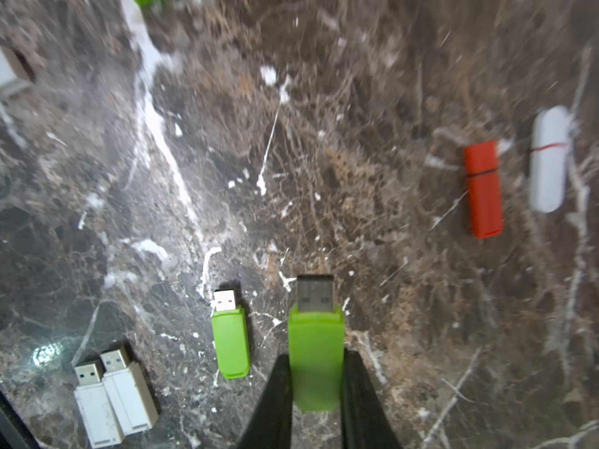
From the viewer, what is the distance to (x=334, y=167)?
15.0 cm

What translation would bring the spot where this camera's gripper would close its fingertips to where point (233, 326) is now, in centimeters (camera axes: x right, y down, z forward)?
(-4.7, 0.7, 6.1)

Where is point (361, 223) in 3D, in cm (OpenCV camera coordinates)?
(4.0, -0.1, 15.6)

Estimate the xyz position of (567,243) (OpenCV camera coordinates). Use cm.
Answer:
(18.9, 1.2, 16.3)

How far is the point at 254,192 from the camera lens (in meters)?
0.15

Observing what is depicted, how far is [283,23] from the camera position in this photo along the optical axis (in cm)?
13.6

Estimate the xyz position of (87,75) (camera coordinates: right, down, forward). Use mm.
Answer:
(-110, -73, 140)

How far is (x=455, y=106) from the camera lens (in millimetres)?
146

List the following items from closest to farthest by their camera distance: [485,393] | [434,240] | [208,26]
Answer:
[208,26] → [434,240] → [485,393]

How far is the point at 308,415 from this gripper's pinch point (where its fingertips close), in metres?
0.11

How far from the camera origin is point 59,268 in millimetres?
157

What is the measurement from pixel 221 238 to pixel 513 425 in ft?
0.86

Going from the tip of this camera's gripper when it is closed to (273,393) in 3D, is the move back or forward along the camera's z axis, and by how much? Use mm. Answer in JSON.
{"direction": "back", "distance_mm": 22}

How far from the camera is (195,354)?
0.17 metres

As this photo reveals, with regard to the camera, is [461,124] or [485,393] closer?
[461,124]

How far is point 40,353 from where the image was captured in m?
0.17

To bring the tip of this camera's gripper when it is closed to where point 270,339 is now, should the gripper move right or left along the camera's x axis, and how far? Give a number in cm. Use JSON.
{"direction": "left", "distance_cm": 2.6}

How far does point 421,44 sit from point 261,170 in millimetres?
115

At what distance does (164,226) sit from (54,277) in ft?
0.23

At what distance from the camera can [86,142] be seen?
145 millimetres

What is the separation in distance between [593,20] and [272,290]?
0.25m

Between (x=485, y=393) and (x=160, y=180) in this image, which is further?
(x=485, y=393)

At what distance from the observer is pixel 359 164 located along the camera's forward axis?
0.15m

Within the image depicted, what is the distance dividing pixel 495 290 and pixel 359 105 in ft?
0.49

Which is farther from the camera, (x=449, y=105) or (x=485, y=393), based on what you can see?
(x=485, y=393)

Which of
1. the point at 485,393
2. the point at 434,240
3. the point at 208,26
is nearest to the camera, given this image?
the point at 208,26

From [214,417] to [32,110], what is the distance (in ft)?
0.65
